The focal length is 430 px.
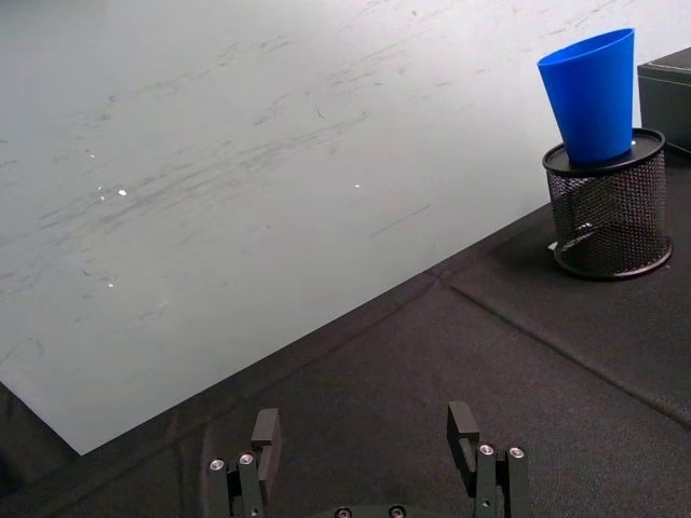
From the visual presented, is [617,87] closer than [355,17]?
Yes

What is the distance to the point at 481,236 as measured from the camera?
2.702 feet

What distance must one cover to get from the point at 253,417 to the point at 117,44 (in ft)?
1.653

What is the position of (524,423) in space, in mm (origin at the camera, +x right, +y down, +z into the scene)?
(111, 107, 266)

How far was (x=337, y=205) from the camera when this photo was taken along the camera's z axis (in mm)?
712

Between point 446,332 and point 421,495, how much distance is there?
0.484 feet

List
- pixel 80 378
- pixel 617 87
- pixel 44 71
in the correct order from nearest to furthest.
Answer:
pixel 617 87, pixel 44 71, pixel 80 378

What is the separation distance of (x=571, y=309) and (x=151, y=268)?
0.577m

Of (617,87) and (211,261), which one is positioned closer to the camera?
(617,87)

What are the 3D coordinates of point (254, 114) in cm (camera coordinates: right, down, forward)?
(-13.8, -20.4, 62.8)

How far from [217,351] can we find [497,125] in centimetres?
62.9

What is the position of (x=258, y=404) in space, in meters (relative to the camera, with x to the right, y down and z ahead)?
(-0.080, 0.136, 0.380)

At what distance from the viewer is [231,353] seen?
29.26 inches

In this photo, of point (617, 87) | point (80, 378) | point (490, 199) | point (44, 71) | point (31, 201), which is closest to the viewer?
point (617, 87)

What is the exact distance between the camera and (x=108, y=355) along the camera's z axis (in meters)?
0.679

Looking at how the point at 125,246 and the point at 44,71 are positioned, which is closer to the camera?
the point at 44,71

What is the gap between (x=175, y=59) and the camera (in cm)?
57.6

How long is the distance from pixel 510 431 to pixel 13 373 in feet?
2.377

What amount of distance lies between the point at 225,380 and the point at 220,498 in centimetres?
31.2

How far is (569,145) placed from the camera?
33.5 centimetres

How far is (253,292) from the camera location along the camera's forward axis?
718mm

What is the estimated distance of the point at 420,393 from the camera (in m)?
0.321

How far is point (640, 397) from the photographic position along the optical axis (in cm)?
25.2
